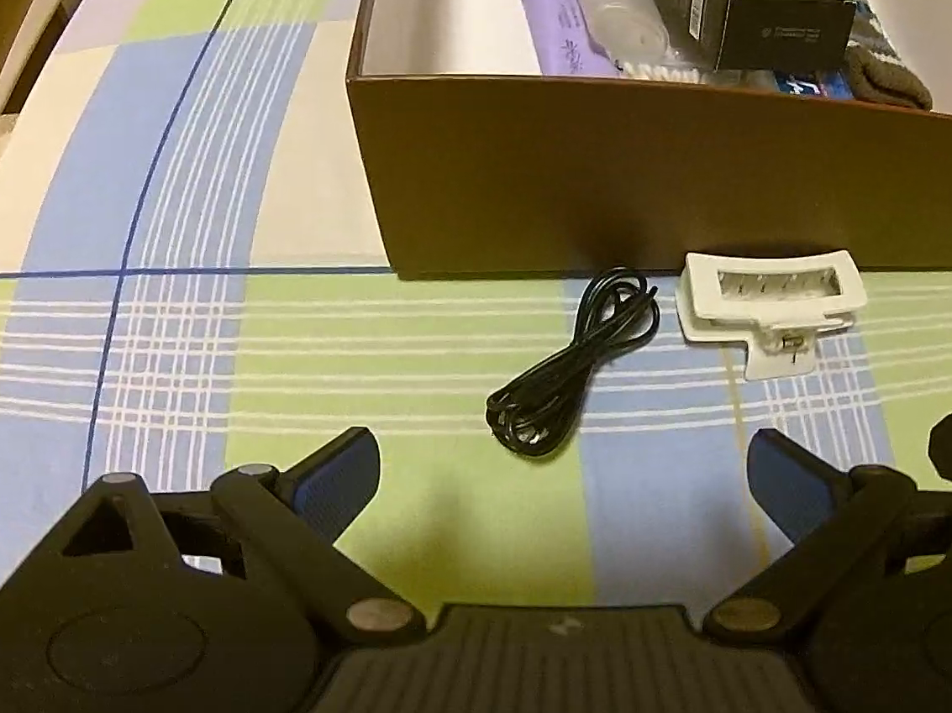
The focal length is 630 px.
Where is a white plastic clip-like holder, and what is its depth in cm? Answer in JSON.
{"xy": [774, 306], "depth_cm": 25.9}
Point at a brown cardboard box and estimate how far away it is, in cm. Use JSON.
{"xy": [494, 169], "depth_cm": 20.7}
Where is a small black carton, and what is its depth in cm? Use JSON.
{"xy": [737, 6], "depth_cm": 26.9}
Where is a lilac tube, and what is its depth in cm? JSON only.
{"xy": [564, 48], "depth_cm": 32.4}
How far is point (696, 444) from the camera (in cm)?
25.2
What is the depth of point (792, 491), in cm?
11.3
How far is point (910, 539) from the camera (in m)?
0.08
